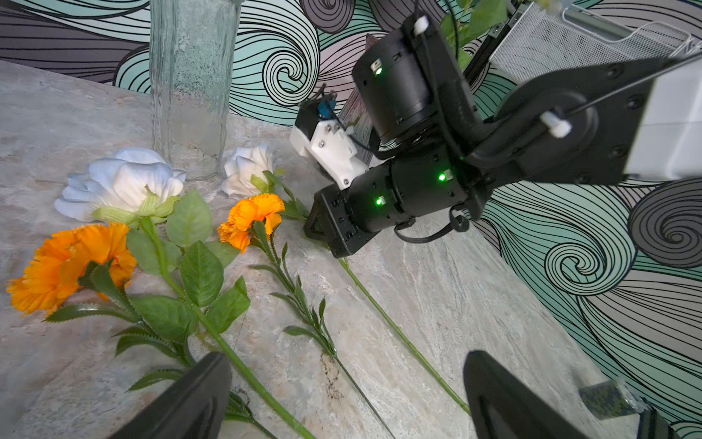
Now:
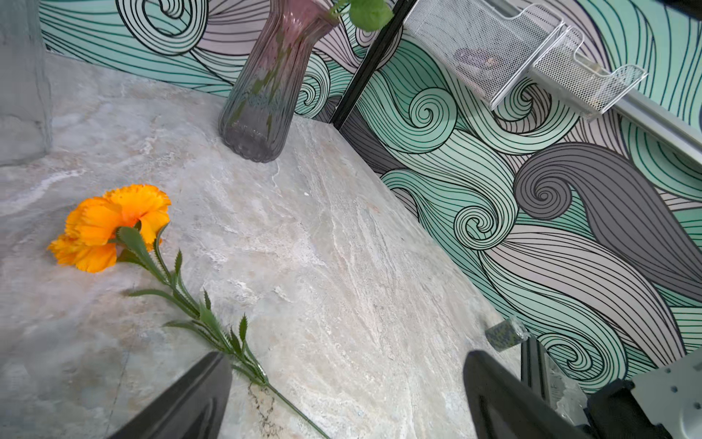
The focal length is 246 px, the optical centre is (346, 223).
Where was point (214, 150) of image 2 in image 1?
[312, 175]
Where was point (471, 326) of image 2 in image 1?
[559, 378]
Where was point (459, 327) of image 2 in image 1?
[540, 374]
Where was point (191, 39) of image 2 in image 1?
[304, 93]
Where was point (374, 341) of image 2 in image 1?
[434, 356]
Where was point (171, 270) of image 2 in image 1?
[279, 256]
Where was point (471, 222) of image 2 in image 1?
[567, 261]
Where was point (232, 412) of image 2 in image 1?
[308, 369]
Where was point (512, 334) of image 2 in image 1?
[618, 399]
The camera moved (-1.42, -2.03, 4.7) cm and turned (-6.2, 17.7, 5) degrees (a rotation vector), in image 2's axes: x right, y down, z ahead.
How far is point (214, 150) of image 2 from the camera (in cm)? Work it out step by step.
Same point in image 1: (312, 175)
Lens distortion: small
Without the rotation = (312, 175) rotated by (6.2, -17.7, -5) degrees = (220, 147)
Parallax in x = 220 - 214 = 6 px, too small to triangulate
Depth ≈ 37.3 cm
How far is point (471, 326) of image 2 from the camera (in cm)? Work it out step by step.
Same point in image 1: (559, 378)
Lens distortion: small, but non-square pixels can throw off triangulation
Depth ≈ 46.8 cm
